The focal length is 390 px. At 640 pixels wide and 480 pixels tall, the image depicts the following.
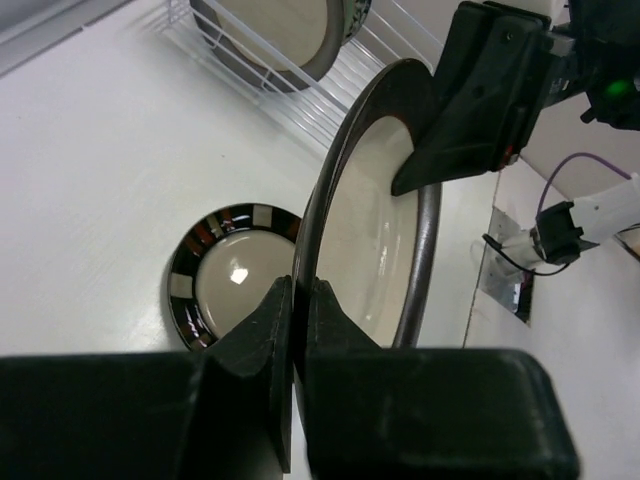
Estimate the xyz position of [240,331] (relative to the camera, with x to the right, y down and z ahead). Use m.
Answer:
(-0.020, 0.022, 0.094)

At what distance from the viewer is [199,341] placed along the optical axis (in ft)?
1.351

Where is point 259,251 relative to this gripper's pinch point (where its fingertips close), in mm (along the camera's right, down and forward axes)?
(-75, -4, 347)

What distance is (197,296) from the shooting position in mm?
435

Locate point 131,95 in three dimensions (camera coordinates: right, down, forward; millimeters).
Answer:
(-250, -188, 505)

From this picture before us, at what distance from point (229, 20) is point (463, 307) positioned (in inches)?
21.47

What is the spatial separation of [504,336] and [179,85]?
64.2 centimetres

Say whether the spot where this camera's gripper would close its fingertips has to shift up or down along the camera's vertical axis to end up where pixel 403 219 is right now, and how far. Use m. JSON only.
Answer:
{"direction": "up", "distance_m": 0.034}

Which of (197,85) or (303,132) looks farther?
(303,132)

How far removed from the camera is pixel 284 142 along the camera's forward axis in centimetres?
59.5

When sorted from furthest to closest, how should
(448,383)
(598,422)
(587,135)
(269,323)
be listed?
(587,135) > (598,422) > (269,323) > (448,383)

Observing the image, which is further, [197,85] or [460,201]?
[460,201]

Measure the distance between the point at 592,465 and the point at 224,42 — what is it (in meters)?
0.880

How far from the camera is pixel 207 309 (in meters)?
0.438

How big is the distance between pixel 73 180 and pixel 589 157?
95.0 centimetres

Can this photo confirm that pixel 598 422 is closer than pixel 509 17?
No

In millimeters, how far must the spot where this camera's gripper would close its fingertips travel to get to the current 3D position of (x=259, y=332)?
56

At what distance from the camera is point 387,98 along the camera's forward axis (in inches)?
8.11

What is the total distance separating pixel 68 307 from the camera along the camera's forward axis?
38.5cm

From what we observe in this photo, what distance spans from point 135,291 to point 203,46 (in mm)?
389

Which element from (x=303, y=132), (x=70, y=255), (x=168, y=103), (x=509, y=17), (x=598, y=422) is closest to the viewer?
(x=509, y=17)

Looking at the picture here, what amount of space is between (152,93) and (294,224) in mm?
259

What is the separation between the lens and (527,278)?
747 mm

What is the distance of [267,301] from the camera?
0.391ft

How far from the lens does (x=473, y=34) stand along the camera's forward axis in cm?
25.0

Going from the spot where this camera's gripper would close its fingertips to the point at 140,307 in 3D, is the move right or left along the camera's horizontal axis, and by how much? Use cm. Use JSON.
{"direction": "left", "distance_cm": 18.9}

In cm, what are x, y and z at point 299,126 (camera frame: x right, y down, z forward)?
(-3.9, -18.1, 62.2)
